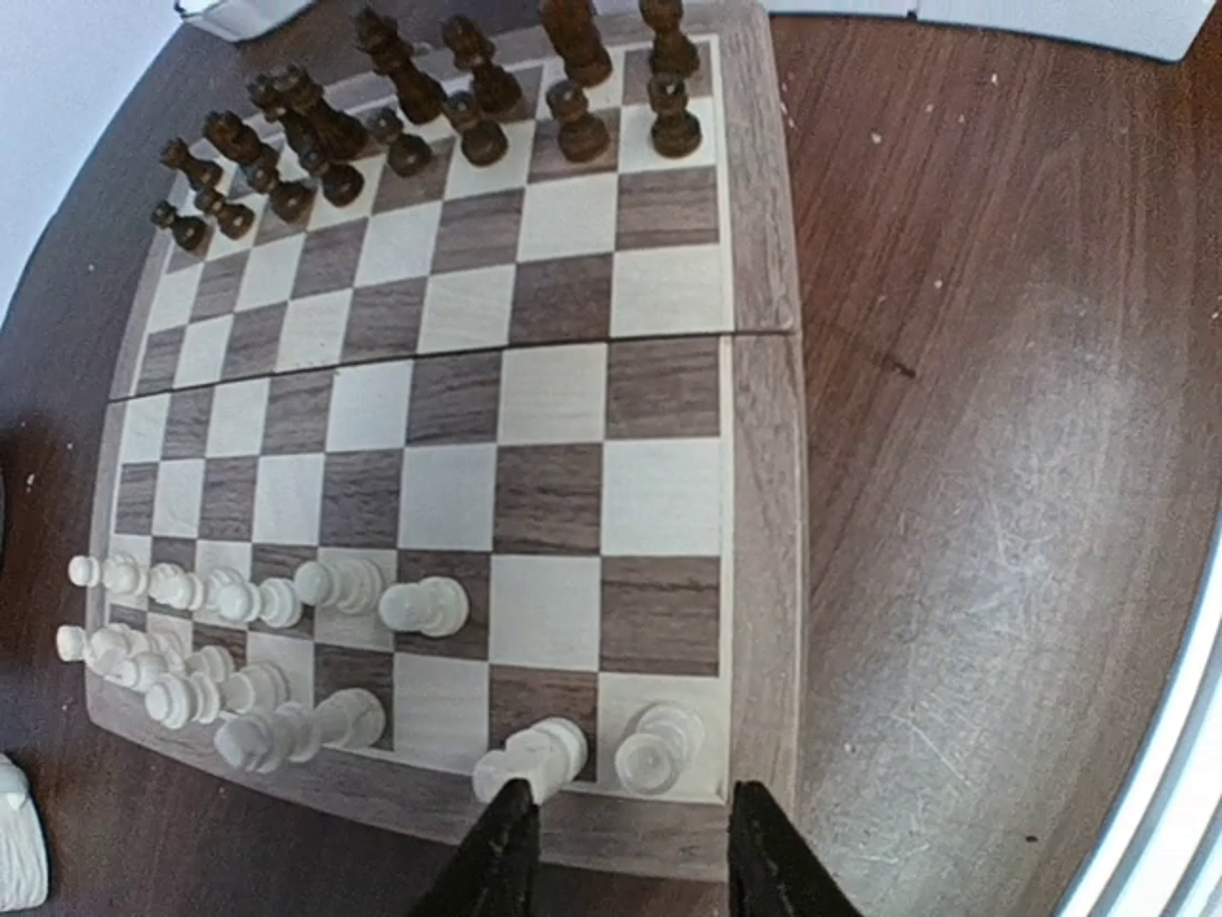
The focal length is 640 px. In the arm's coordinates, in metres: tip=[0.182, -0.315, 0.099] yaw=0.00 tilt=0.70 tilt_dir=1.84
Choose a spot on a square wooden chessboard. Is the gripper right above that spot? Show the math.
Square wooden chessboard: at (510, 377)
Spot straight below the gripper: (669, 774)
Offset right in the picture ≈ -0.049 m
Offset up in the picture ≈ 0.100 m
Picture right, in the arm's axes = (cos(yaw), sin(yaw)) = (cos(0.00), sin(0.00)) = (1.000, 0.000)
Picture up, in the arm's axes = (-sin(yaw), cos(yaw)) = (0.000, 1.000)
Move = offset right × picture right + offset up × picture up = -0.049 × (1.000, 0.000) + 0.100 × (0.000, 1.000) = (-0.049, 0.100) m
Goal = tip + move = (0.182, -0.315) + (-0.049, 0.100) = (0.133, -0.215) m
Length of the move = √((-0.049)² + 0.100²) = 0.111 m
Lined up (within 0.02 m)? 0.111 ≥ 0.02, so no
